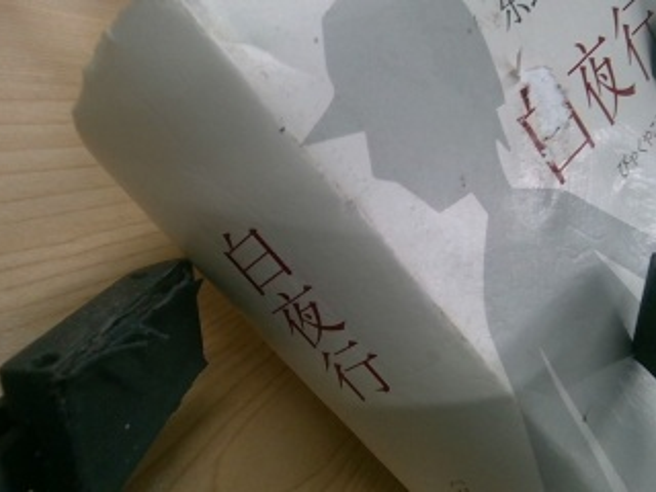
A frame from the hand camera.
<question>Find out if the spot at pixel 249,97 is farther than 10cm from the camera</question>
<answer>No</answer>
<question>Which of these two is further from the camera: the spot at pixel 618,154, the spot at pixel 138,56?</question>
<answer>The spot at pixel 618,154</answer>
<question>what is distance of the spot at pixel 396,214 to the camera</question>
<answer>6.7cm</answer>
